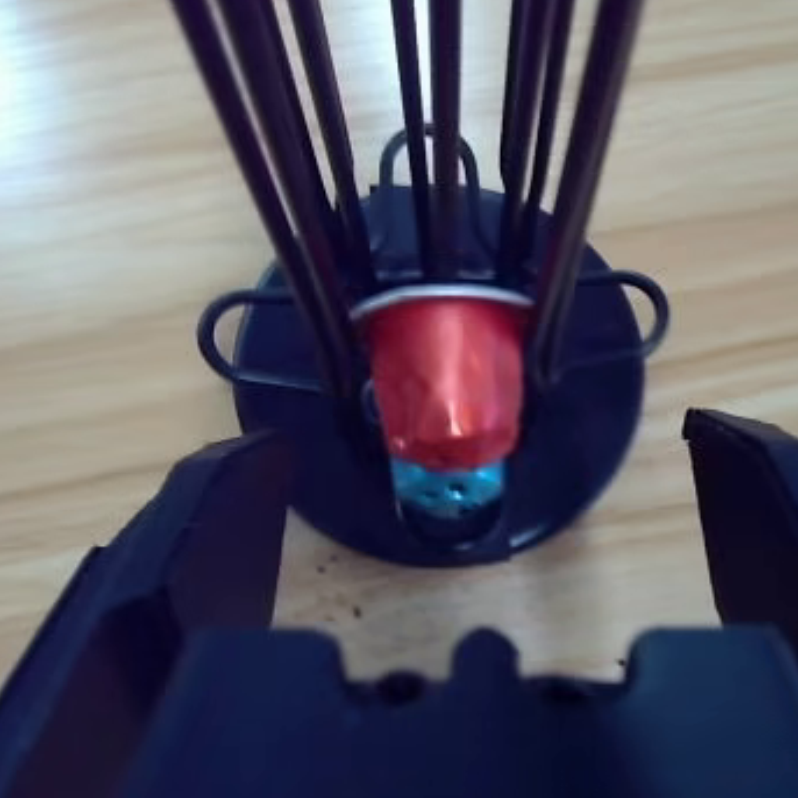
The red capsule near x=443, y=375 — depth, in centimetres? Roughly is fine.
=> 12
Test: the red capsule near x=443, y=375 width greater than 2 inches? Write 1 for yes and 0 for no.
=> 0
